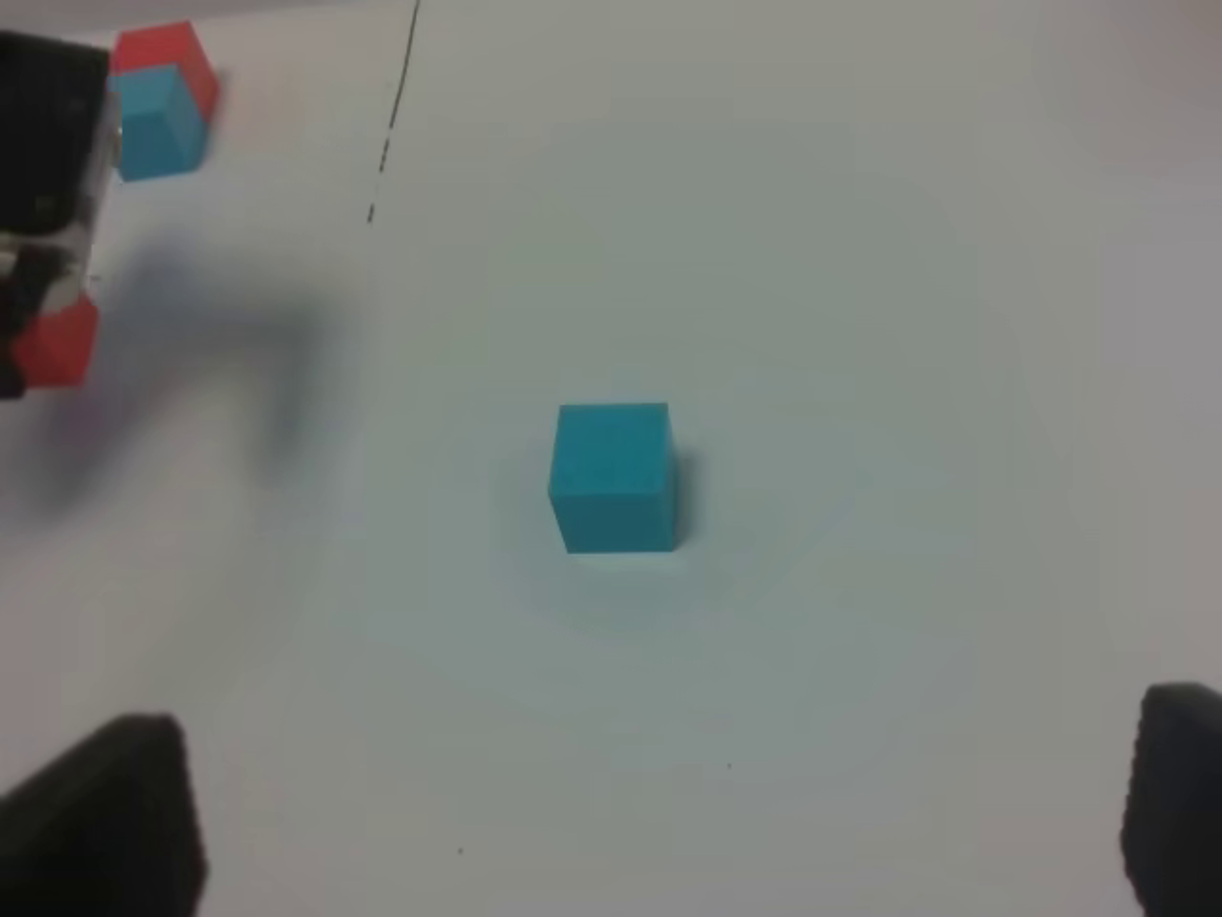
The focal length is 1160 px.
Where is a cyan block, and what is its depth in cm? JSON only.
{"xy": [613, 459], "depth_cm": 40.9}
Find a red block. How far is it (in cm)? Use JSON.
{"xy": [159, 46], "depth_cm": 62.3}
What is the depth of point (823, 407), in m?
0.47
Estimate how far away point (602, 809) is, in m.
0.38
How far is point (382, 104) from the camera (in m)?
0.64
